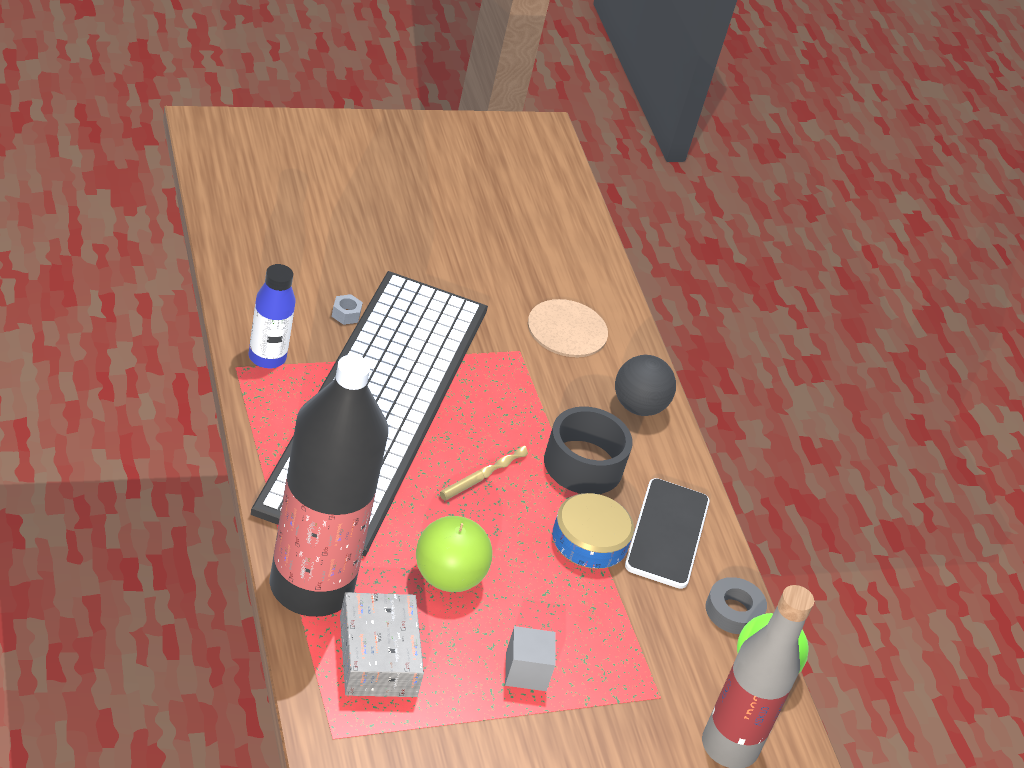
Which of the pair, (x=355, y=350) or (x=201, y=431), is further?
(x=201, y=431)

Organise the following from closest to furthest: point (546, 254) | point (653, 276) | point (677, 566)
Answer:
point (677, 566)
point (546, 254)
point (653, 276)

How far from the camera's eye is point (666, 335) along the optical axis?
3.578 meters

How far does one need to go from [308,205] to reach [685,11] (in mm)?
1657

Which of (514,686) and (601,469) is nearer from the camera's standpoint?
(514,686)

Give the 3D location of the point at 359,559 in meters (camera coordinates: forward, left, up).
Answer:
(1.915, 0.153, -0.176)

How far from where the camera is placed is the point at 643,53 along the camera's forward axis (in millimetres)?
4077

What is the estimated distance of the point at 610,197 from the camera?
3852mm

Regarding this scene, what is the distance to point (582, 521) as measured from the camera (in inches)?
80.89

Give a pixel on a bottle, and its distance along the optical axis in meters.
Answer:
(273, 318), 2.127 meters

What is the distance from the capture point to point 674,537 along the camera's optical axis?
2103 mm

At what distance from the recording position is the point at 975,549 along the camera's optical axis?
130.98 inches

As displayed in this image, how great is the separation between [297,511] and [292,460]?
55 millimetres

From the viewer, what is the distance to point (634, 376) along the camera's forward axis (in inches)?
86.65

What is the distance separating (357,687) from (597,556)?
0.318m

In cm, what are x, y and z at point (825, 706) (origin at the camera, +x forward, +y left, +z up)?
(300.6, -49.3, -50.7)

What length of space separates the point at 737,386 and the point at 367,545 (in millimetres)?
1625

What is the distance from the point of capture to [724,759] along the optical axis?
1895 mm
